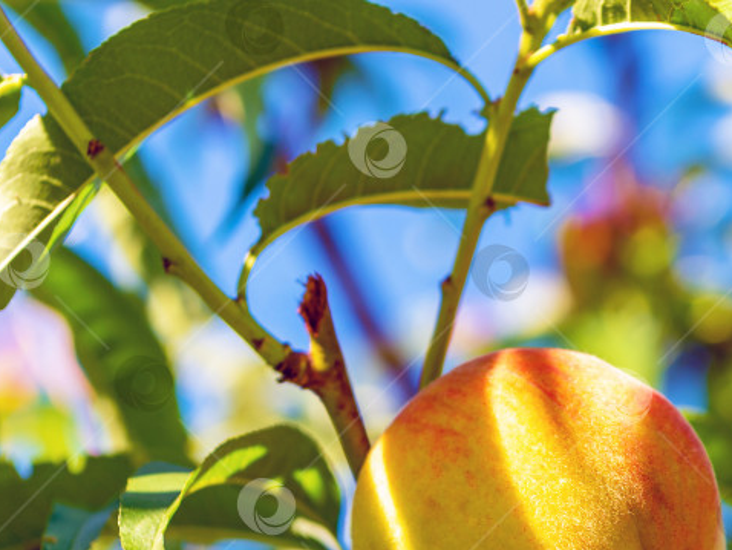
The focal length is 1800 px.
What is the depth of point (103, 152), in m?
0.33
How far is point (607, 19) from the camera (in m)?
0.32
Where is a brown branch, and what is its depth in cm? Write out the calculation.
Location: (326, 373)
Opposite edges: (307, 279), (357, 474)
Size in the image = sqrt((357 - 307)^2 + (474 - 279)^2) = 201 px
Actual size ≈ 3.8 cm
Depth = focal length * actual size / size in the image = 1800 * 3.8 / 201 = 34.0 cm
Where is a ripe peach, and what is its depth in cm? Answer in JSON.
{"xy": [539, 540], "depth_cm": 30.9}
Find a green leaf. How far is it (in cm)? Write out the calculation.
Location: (403, 170)
Opposite edges: (259, 201), (547, 146)
Size in the image = sqrt((547 - 259)^2 + (201 - 146)^2) = 293 px
Actual size ≈ 5.9 cm
Depth = focal length * actual size / size in the image = 1800 * 5.9 / 293 = 36.2 cm
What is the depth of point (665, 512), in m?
0.32
